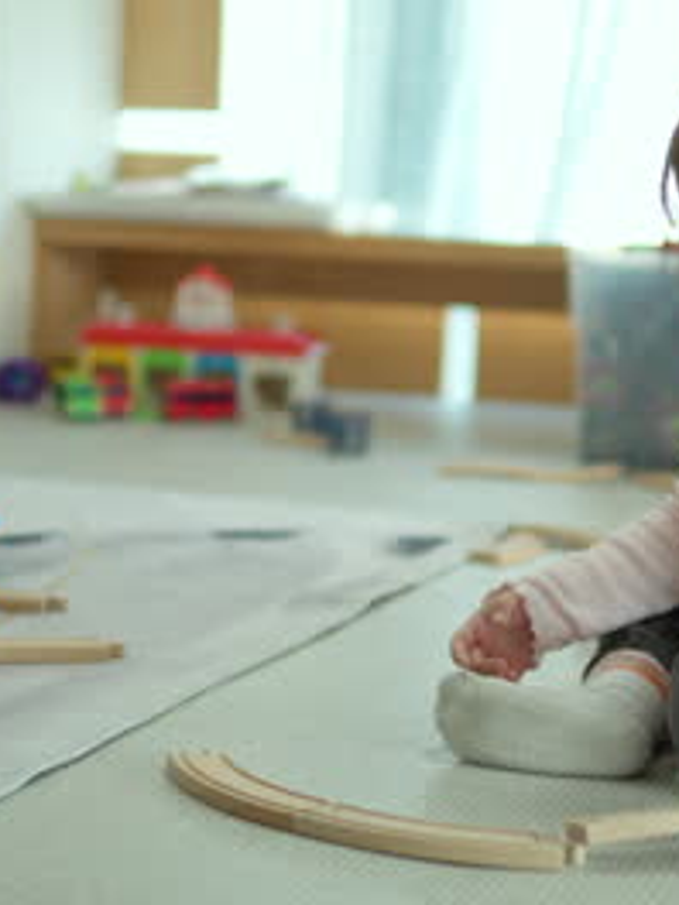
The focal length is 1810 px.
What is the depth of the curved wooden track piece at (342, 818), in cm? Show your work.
Edges: (167, 771), (564, 868)
True size ≈ 19.8 cm
Apparent size = √((564 − 167)² + (868 − 771)²) = 409 px
Depth = focal length × true size / apparent size = 1810 × 19.8 / 409 = 87.6 cm
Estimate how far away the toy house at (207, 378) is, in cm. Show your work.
Edges: (60, 376), (320, 382)
True size ≈ 36.7 cm
Apparent size = √((320 − 60)² + (382 − 376)²) = 260 px
Depth = focal length × true size / apparent size = 1810 × 36.7 / 260 = 255.5 cm
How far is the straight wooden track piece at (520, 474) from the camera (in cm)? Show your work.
Edges: (441, 472), (622, 474)
True size ≈ 21.3 cm
Apparent size = √((622 − 441)² + (474 − 472)²) = 181 px
Depth = focal length × true size / apparent size = 1810 × 21.3 / 181 = 213.0 cm
